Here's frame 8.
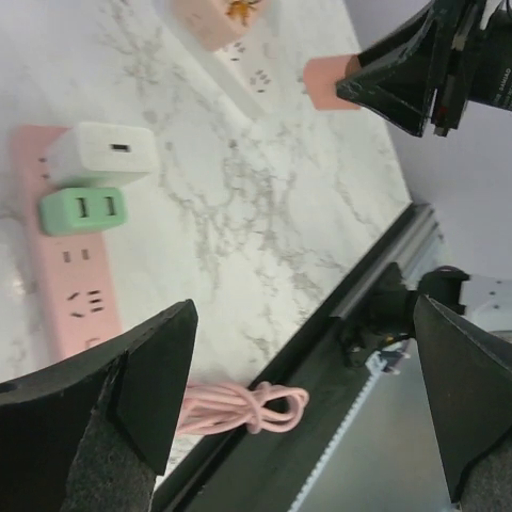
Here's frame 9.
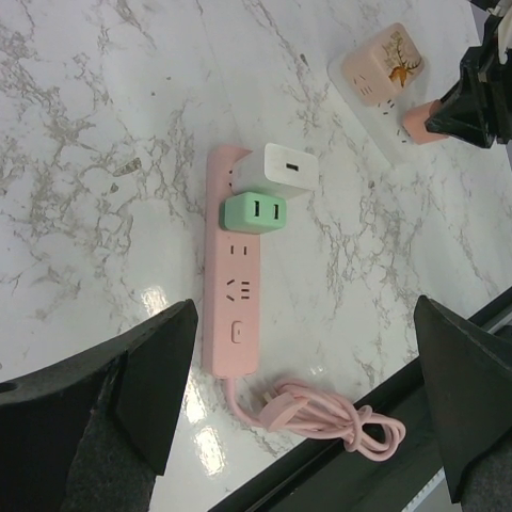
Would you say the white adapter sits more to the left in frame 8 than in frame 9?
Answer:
Yes.
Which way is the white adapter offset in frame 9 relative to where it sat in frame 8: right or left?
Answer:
Right.
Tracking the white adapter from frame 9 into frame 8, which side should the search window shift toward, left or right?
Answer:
Left.
